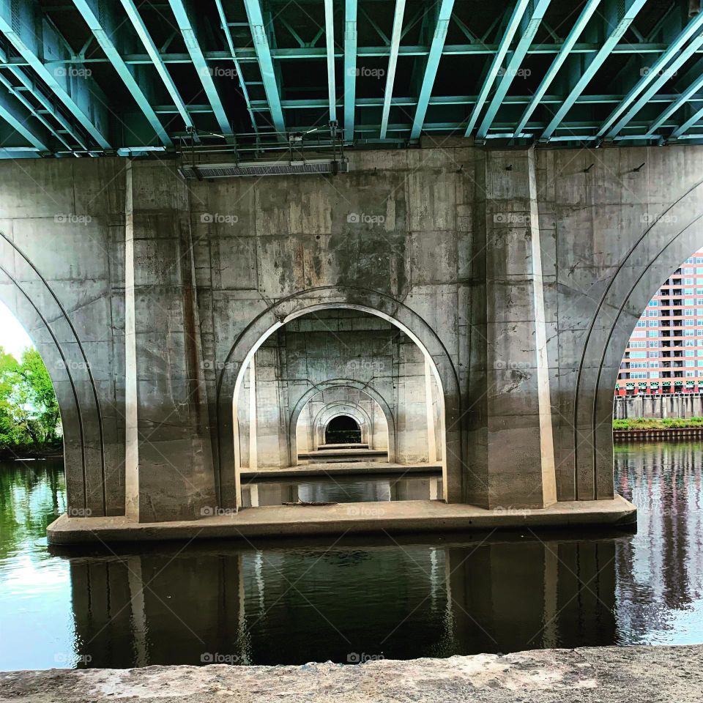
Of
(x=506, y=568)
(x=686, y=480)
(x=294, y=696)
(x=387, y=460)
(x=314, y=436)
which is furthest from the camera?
(x=314, y=436)

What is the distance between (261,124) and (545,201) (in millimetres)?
6819

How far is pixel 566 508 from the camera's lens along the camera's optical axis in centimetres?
1248

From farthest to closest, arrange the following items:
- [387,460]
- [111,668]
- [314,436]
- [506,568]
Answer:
1. [314,436]
2. [387,460]
3. [506,568]
4. [111,668]

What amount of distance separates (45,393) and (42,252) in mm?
39316

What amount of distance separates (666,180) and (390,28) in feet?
23.3

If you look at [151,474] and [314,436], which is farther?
[314,436]

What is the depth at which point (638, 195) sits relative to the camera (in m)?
13.1

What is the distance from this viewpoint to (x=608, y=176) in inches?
516

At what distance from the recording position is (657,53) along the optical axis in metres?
10.8

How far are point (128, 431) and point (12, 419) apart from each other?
37.4m

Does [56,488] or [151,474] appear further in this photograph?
[56,488]

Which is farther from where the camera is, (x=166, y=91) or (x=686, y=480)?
(x=686, y=480)

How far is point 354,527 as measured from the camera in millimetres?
12383

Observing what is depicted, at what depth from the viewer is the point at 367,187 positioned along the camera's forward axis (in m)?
13.0

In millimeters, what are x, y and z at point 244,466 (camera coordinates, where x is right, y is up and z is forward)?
(-4656, -4974, 25219)

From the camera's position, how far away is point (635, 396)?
51.4 metres

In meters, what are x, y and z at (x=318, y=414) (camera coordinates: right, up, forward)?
(-2.08, -4.04, 37.09)

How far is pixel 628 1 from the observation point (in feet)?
27.8

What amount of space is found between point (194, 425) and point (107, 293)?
3.57 meters

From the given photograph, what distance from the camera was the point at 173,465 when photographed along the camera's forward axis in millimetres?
12438

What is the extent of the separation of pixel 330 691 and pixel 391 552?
6.09m

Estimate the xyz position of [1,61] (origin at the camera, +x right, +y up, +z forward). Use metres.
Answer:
(-5.48, 4.53, 9.09)
